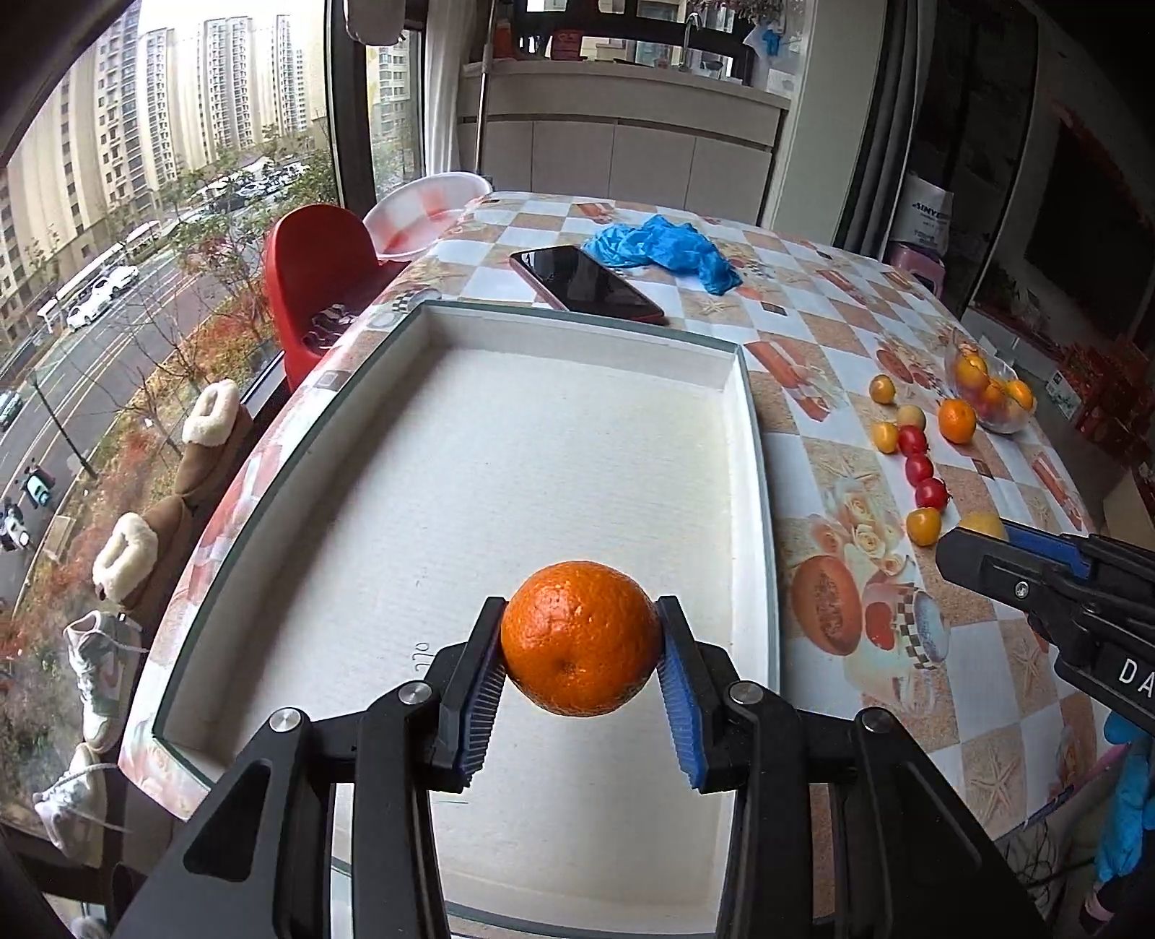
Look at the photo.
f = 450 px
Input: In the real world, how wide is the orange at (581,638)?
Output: 3.7 centimetres
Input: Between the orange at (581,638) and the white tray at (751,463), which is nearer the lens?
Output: the orange
